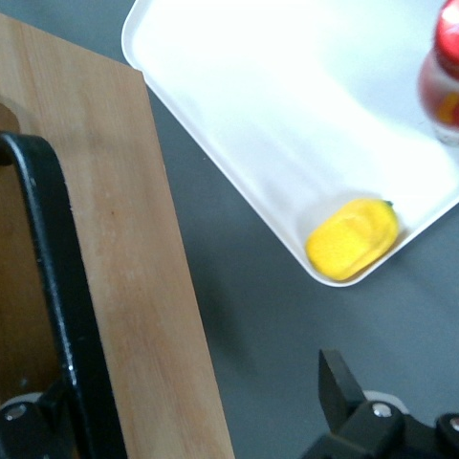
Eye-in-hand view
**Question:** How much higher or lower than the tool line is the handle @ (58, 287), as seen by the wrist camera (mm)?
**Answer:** up 41

